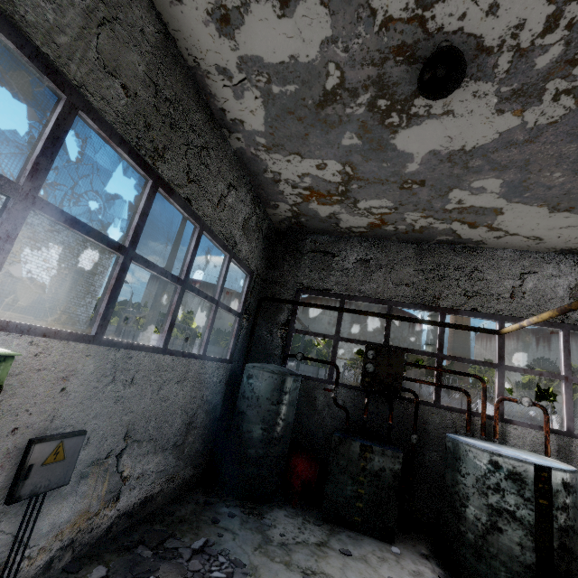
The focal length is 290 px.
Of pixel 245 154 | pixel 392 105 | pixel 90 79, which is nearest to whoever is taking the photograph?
pixel 90 79

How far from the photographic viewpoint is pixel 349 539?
5406mm

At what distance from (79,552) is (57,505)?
0.96 metres

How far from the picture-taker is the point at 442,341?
7.31m

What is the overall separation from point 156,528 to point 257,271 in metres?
5.73

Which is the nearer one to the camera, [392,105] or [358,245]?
[392,105]

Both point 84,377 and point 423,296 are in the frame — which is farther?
point 423,296

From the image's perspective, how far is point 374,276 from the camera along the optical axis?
322 inches

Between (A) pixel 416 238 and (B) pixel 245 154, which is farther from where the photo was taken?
(A) pixel 416 238

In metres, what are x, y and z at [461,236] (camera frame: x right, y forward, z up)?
(4.46, 7.45, 1.36)

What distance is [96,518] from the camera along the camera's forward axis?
3887mm

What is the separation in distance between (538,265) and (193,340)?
3843 cm

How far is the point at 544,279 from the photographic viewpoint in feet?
23.6

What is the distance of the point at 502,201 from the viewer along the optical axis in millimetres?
5934

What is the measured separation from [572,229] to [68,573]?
1038cm

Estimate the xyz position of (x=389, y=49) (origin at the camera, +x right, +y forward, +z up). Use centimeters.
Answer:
(128, 368, 305)

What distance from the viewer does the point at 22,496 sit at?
2895 millimetres

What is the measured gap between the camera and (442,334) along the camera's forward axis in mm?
7363

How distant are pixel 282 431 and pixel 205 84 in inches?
269

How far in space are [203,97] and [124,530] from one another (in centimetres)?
700

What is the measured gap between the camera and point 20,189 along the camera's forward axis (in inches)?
104

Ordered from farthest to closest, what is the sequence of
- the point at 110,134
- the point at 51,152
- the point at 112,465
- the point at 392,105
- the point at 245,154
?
1. the point at 245,154
2. the point at 392,105
3. the point at 112,465
4. the point at 110,134
5. the point at 51,152

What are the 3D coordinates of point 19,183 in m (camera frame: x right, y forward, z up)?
(-2.49, 2.67, 0.97)
